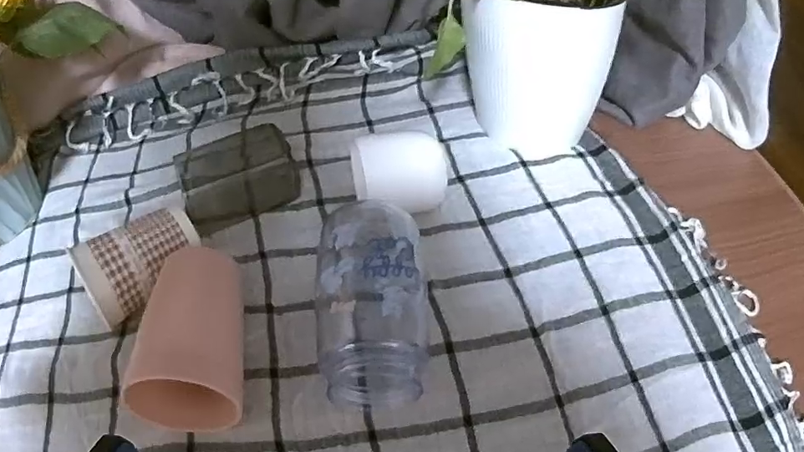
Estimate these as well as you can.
If every pixel's y is replaced by the image height minus y, which side of the pink cup at [183, 374] does the small white cup at [396, 167] land on, left or right?
1: right 2: left
1

If you number the objects in this photo along a horizontal line so that the pink cup at [183, 374] gets a smaller number than the small white cup at [396, 167], do you start counting from the left or right?
1: left 2: right
1

If you were moving the white pot at [541, 62] instead, would you move it left or right, as the camera sees it, to put it dead centre?
1: left 2: right
1

Would the houndstooth paper cup at [118, 265] be cut away before the middle if you cropped the photo bit by bit from its left side?
1: no 2: yes
2

Would turning the camera left reduce the error in centring the white pot at [541, 62]?
1: no 2: yes
1

